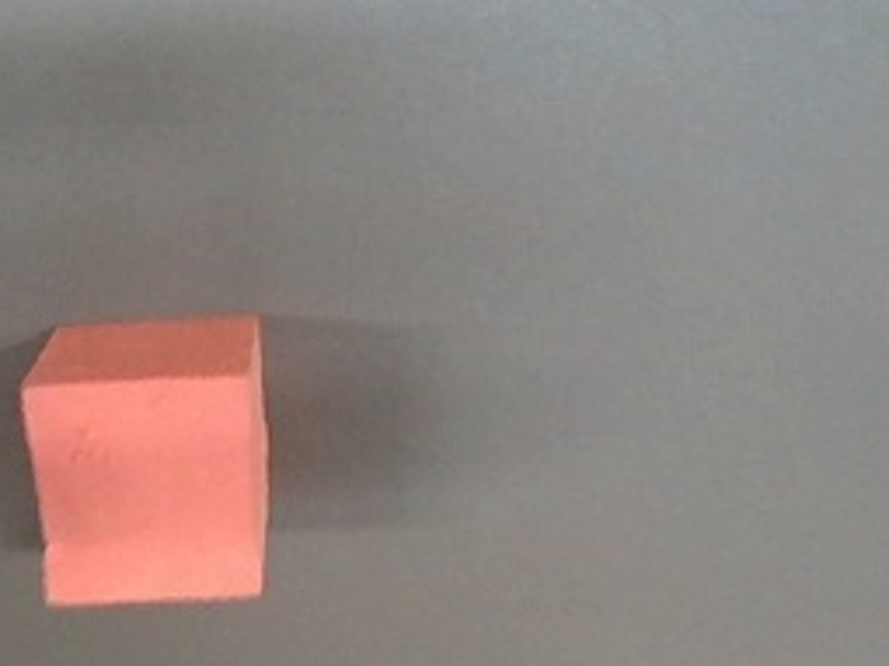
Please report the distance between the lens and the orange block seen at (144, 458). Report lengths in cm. About 36 centimetres
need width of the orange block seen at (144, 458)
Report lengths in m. About 0.06 metres
